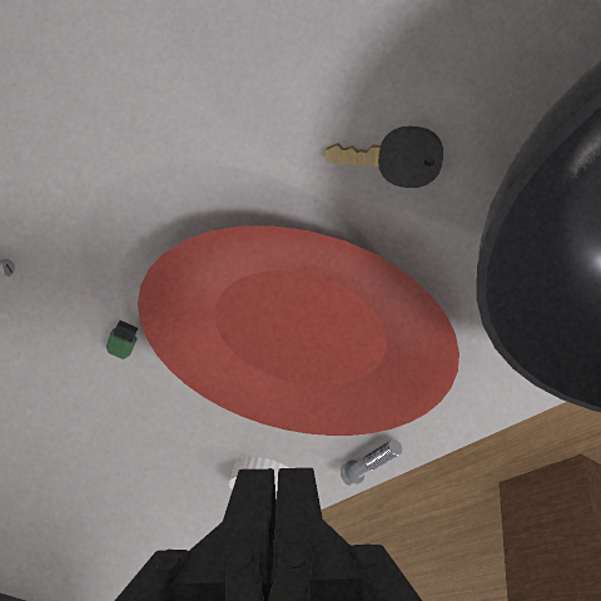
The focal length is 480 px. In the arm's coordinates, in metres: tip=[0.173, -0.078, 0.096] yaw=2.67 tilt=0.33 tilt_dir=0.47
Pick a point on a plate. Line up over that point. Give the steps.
Plate: at (298, 331)
Where the gripper would land: (346, 206)
Error right in the picture: about -0.023 m
Error up in the picture: about -0.086 m
Picture right, in the arm's axes = (cos(yaw), sin(yaw)) = (cos(2.67), sin(2.67)) = (-0.891, 0.454)
Picture up, in the arm's axes = (-sin(yaw), cos(yaw)) = (-0.454, -0.891)
Move = error right * picture right + error up * picture up = -0.023 * (-0.891, 0.454) + (-0.086) * (-0.454, -0.891) = (0.060, 0.066) m
Target = tip + move = (0.173, -0.078) + (0.060, 0.066) = (0.233, -0.012) m
Distance to move = sqrt(0.060^2 + 0.066^2) = 0.089 m
Lined up before the move (within 0.02 m)? 0.089 >= 0.02, so no
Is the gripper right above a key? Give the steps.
Key: at (397, 157)
Where the gripper would land: (346, 206)
Error right in the picture: about 0.019 m
Error up in the picture: about 0.028 m
Picture right, in the arm's axes = (cos(yaw), sin(yaw)) = (cos(2.67), sin(2.67)) = (-0.891, 0.454)
Picture up, in the arm's axes = (-sin(yaw), cos(yaw)) = (-0.454, -0.891)
Move = error right * picture right + error up * picture up = 0.019 * (-0.891, 0.454) + 0.028 * (-0.454, -0.891) = (-0.030, -0.016) m
Target = tip + move = (0.173, -0.078) + (-0.030, -0.016) = (0.143, -0.094) m
Distance to move = sqrt((-0.030)^2 + (-0.016)^2) = 0.034 m
Lined up (within 0.02 m)? 0.034 >= 0.02, so no
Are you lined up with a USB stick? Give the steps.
USB stick: at (122, 339)
Where the gripper would land: (346, 206)
Error right in the picture: about -0.138 m
Error up in the picture: about -0.116 m
Picture right, in the arm's axes = (cos(yaw), sin(yaw)) = (cos(2.67), sin(2.67)) = (-0.891, 0.454)
Picture up, in the arm's axes = (-sin(yaw), cos(yaw)) = (-0.454, -0.891)
Move = error right * picture right + error up * picture up = -0.138 * (-0.891, 0.454) + (-0.116) * (-0.454, -0.891) = (0.176, 0.041) m
Target = tip + move = (0.173, -0.078) + (0.176, 0.041) = (0.349, -0.037) m
Distance to move = sqrt(0.176^2 + 0.041^2) = 0.181 m
Lined up (within 0.02 m)? 0.181 >= 0.02, so no
